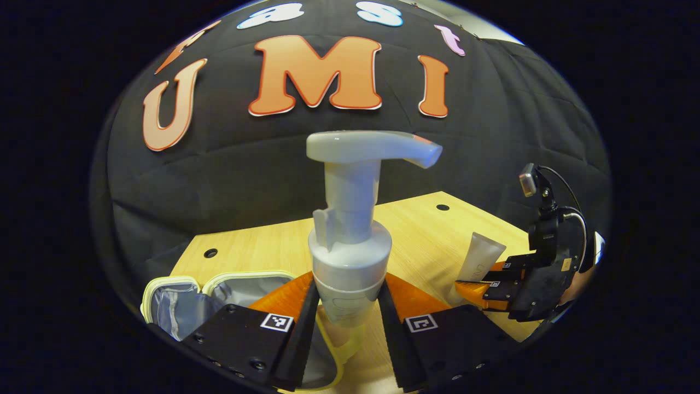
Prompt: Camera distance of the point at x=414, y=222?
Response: about 521mm

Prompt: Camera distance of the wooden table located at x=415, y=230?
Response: about 484mm

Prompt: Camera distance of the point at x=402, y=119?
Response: about 515mm

